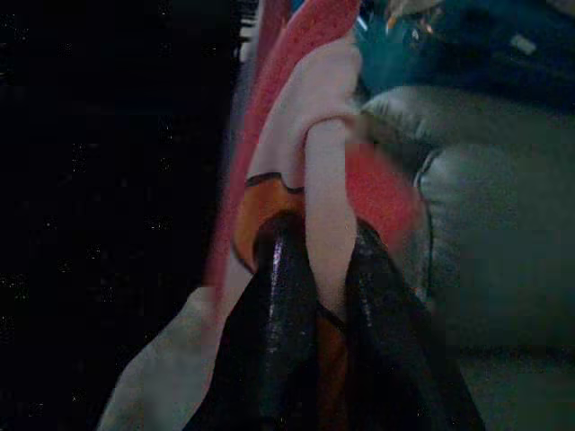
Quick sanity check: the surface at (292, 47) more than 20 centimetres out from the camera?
no
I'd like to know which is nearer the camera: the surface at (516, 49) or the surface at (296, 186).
the surface at (296, 186)
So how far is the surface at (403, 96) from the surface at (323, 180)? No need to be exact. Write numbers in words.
fifty-six centimetres
